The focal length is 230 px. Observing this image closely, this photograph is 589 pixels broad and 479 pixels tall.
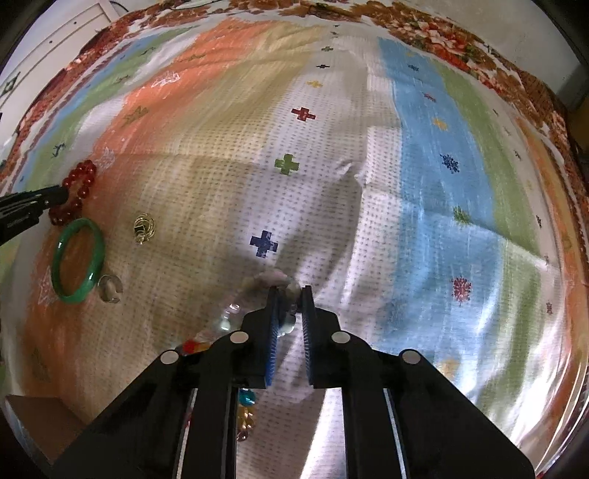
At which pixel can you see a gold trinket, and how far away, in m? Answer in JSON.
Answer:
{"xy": [144, 227], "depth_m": 0.133}

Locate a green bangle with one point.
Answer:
(77,260)

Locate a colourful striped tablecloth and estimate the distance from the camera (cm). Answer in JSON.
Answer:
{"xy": [423, 184], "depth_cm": 15.1}

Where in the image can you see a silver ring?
(110, 289)

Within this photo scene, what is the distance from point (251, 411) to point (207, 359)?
0.210 ft

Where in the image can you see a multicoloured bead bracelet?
[245, 409]

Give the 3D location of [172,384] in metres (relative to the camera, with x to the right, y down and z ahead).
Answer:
(-0.038, 0.045, 0.053)

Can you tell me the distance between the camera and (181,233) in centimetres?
13.2

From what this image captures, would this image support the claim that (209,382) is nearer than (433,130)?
Yes

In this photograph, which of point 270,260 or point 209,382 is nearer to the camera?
point 209,382

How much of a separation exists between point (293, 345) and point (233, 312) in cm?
3.7

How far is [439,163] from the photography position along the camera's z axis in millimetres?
161

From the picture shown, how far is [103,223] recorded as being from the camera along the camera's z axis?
0.438 feet

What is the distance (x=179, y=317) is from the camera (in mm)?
115

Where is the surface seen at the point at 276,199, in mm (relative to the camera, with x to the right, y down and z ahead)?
(-11, -26, 140)

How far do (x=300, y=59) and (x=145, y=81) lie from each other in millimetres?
215

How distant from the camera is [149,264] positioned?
0.410ft

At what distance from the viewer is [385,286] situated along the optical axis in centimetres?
12.6

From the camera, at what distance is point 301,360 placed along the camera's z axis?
10.9cm

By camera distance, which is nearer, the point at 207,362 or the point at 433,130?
the point at 207,362

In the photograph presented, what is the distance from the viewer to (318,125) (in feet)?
0.537

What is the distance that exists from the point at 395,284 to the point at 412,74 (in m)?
0.310
